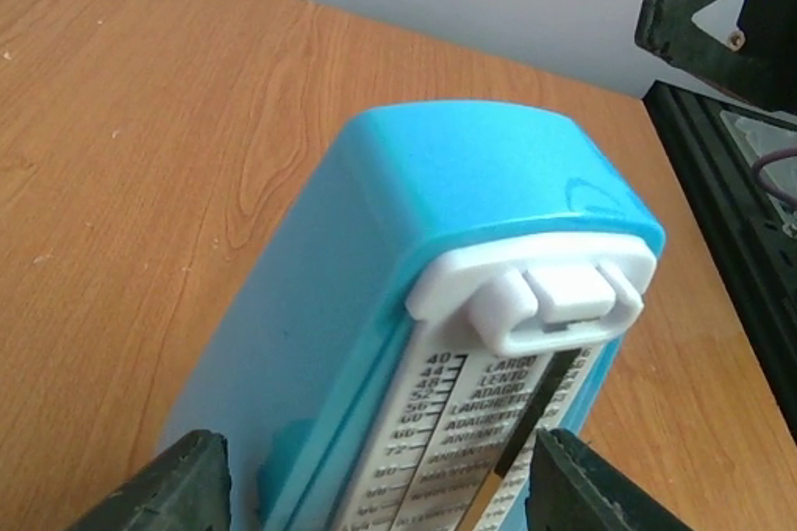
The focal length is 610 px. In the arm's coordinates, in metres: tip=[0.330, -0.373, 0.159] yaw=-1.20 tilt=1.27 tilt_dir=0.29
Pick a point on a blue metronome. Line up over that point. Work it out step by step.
Blue metronome: pixel (439, 302)
Where the gripper would land: (378, 469)
Offset right in the picture: about -0.004 m
Offset up in the picture: about -0.003 m
Picture right, in the arm's axes = (cos(yaw), sin(yaw)) = (cos(-1.20), sin(-1.20)) = (0.362, -0.932)
Picture up, in the arm's axes = (-sin(yaw), cos(yaw)) = (0.932, 0.362)
Move = offset right * picture right + offset up * picture up = -0.004 * (0.362, -0.932) + (-0.003) * (0.932, 0.362) = (-0.004, 0.003) m
New position = tip + move = (0.330, -0.373) + (-0.004, 0.003) = (0.326, -0.370) m
Distance to move = sqrt((-0.004)^2 + 0.003^2) = 0.005 m
Already lined up (within 0.02 m)? 0.005 < 0.02, so yes
